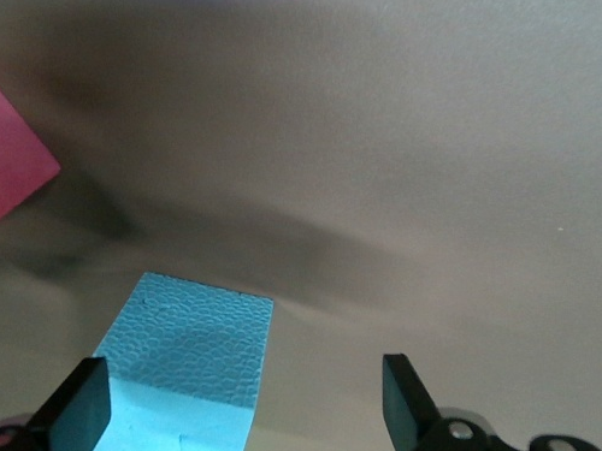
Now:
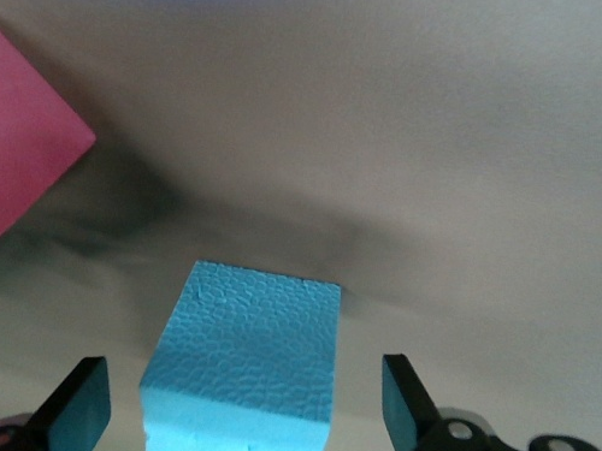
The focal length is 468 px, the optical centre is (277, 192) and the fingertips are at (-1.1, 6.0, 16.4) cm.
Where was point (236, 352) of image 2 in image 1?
[175, 349]
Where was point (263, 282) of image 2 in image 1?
[204, 292]
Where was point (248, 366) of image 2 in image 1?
[185, 360]
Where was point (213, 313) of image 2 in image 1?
[157, 316]
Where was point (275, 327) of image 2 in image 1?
[211, 330]
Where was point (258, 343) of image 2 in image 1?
[195, 342]
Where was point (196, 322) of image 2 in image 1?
[141, 323]
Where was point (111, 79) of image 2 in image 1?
[79, 119]
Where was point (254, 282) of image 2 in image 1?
[196, 292]
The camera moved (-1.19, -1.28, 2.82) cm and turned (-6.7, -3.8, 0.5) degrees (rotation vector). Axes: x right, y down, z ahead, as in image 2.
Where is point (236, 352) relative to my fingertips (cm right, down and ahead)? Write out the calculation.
Match in image 1: (175, 349)
Lens distortion: small
Without the rotation = (175, 349) rotated by (6.7, 3.8, -0.5) degrees = (211, 289)
Disparity in y = 289 - 352 = -63 px
Pixels from centre = 289 - 192 = 97 px
Depth = (focal length × move down - pixels from centre × move ahead) / disparity = (468 × (-1.28) - 97 × 2.82) / (-63) = (-599.04 - 273.54) / (-63) = -872.58 / (-63) = 13.9 cm
Right of the camera = (x - centre x) × depth / focal length = (236 - 277) × 13.9 / 468 = -1.2 cm
Down from the camera = (y - centre y) × depth / focal length = (352 - 192) × 13.9 / 468 = 4.8 cm
Offset = (right, down, depth) - fingertips = (-1.2, 4.8, 13.9) - (-1.1, 6.0, 16.4) = (-0.1, -1.2, -2.5) cm
Between the fingers? maybe
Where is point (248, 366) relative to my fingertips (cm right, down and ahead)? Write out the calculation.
Match in image 1: (185, 360)
Lens distortion: small
Without the rotation = (185, 360) rotated by (6.7, 3.8, -0.5) degrees = (221, 300)
Disparity in y = 300 - 366 = -66 px
Pixels from centre = 300 - 192 = 108 px
Depth = (focal length × move down - pixels from centre × move ahead) / disparity = (468 × (-1.28) - 108 × 2.82) / (-66) = (-599.04 - 304.56) / (-66) = -903.6 / (-66) = 13.7 cm
Right of the camera = (x - centre x) × depth / focal length = (248 - 277) × 13.7 / 468 = -0.8 cm
Down from the camera = (y - centre y) × depth / focal length = (366 - 192) × 13.7 / 468 = 5.1 cm
Offset = (right, down, depth) - fingertips = (-0.8, 5.1, 13.7) - (-1.1, 6.0, 16.4) = (0.3, -0.9, -2.7) cm
Between the fingers? maybe
